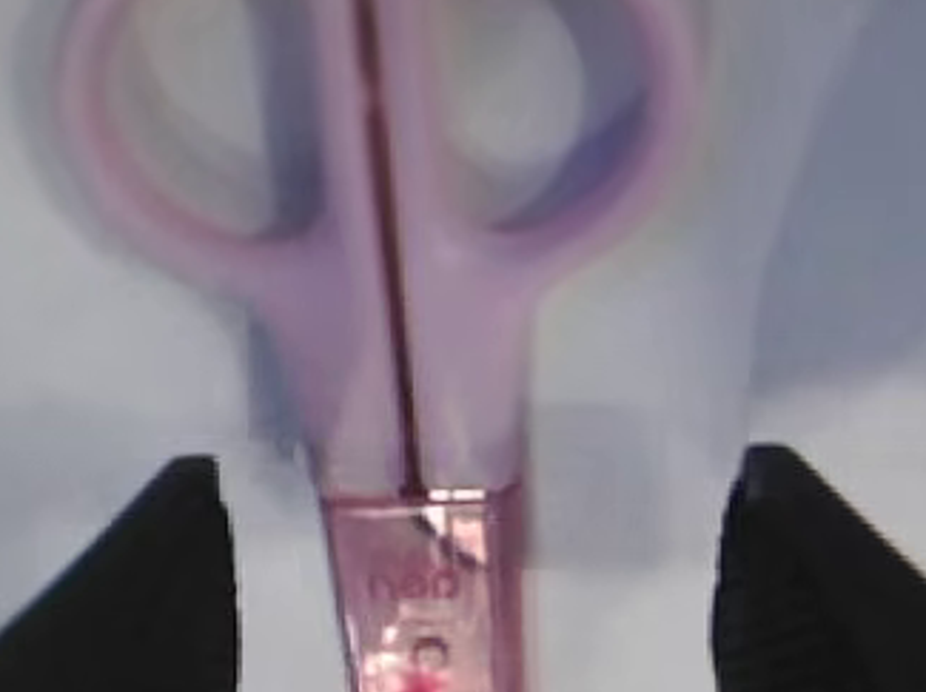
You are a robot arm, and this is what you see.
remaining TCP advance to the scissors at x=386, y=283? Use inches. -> 0.3
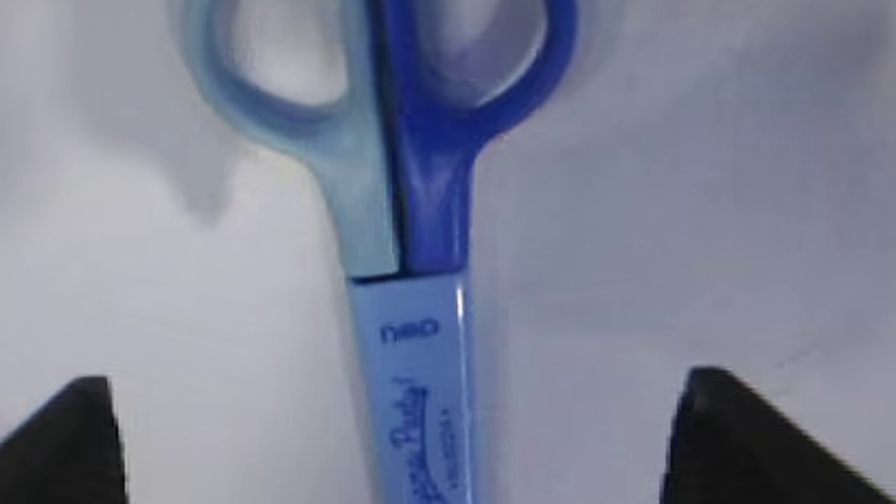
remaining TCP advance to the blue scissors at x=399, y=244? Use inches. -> 1.5
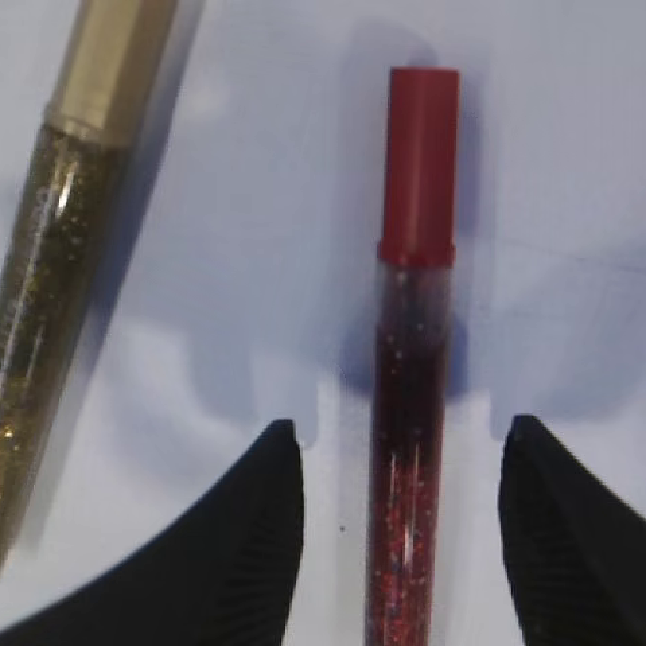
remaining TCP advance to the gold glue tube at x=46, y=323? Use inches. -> 0.3
